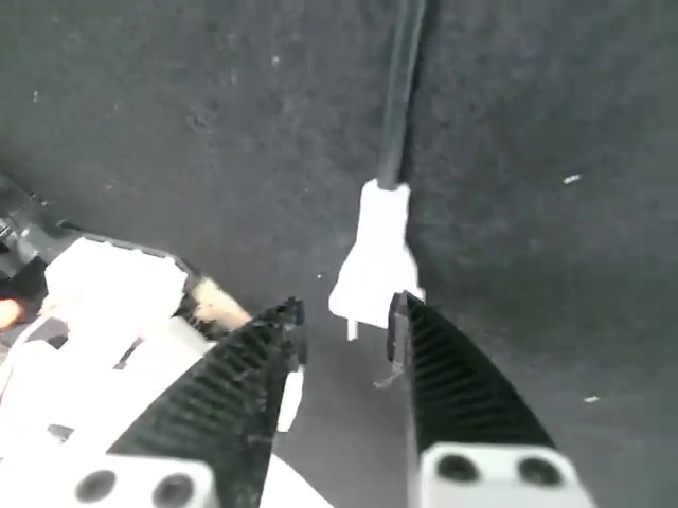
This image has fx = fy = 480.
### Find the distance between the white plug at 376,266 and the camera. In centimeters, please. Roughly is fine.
~13 cm

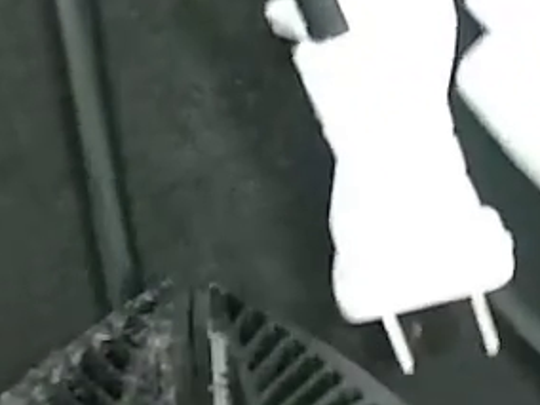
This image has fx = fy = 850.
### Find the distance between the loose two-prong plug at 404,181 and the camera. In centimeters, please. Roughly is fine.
~12 cm

